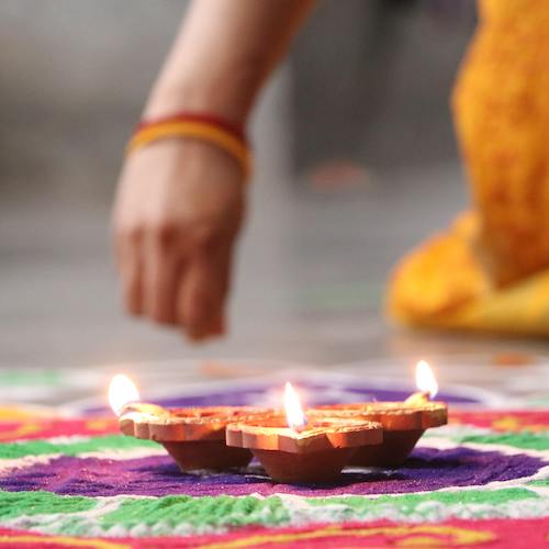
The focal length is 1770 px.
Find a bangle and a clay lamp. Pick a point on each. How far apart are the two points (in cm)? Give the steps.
Bangle: at (195, 132), depth ~ 101.3 cm
Clay lamp: at (181, 428), depth ~ 75.1 cm
Offset across the image ~ 14.7 cm
Depth offset = 101.3 - 75.1 = 26.2 cm
Straight-line distance = sqrt(offset across the image**2 + depth offset**2) = sqrt(14.7**2 + 26.2**2) = 30.0 cm
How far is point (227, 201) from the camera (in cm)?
100.4
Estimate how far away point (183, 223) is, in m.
0.981
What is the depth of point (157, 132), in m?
1.016
